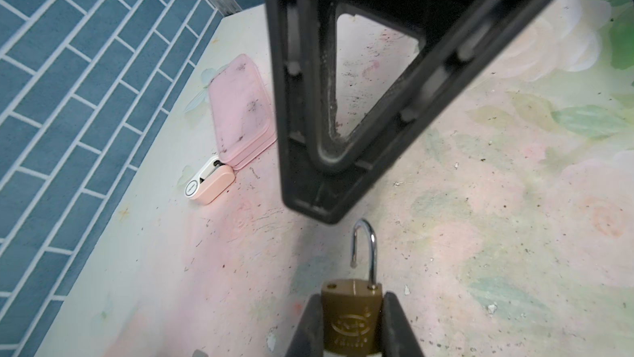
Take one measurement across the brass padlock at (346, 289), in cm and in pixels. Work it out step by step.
True size: about 2.0 cm
Endpoints: (321, 289), (382, 289)
Apparent size = 382 - 321 = 61 px
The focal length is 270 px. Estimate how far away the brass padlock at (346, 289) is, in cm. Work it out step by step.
Distance = focal length * true size / apparent size = 270 * 2.0 / 61 = 8.9 cm
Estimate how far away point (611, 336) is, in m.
0.168
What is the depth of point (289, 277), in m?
0.278
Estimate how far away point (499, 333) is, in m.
0.190
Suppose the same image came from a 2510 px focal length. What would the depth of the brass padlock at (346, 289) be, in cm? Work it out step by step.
Distance = focal length * true size / apparent size = 2510 * 2.0 / 61 = 82.3 cm
